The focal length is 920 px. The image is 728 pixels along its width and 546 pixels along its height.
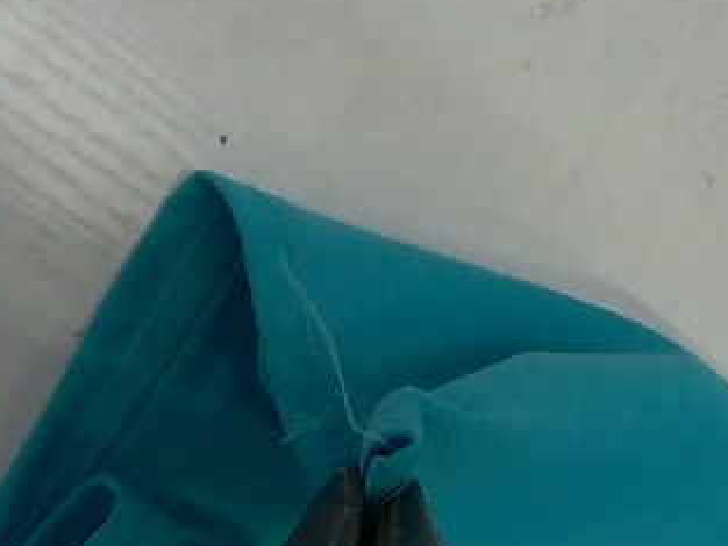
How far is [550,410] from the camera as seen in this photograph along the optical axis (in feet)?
0.693

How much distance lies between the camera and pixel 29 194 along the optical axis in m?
0.179

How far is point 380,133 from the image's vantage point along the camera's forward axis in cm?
20.9

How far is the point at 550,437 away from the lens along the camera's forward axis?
0.210 metres

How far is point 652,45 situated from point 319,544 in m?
0.179

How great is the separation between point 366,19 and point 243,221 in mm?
53

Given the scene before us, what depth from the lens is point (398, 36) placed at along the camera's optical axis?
208 mm

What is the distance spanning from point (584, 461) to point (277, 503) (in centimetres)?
7.5

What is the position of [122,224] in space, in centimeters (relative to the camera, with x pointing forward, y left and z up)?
(18.7, 4.8, 0.9)

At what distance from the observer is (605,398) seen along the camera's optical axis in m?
0.222

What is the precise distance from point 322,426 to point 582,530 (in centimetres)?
7.7

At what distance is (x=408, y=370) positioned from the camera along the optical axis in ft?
0.682

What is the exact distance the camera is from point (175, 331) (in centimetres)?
19.1

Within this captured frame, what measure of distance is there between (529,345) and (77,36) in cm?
12.1

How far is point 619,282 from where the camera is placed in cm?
24.3

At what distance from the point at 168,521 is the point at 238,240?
0.061 metres

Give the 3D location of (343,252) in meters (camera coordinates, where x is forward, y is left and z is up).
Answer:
(0.202, 0.004, 0.004)

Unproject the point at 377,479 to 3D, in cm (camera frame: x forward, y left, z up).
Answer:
(13.4, -0.2, -3.1)

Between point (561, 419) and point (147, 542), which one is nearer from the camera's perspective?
point (147, 542)

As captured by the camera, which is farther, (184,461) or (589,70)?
(589,70)

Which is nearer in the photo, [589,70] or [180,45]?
[180,45]
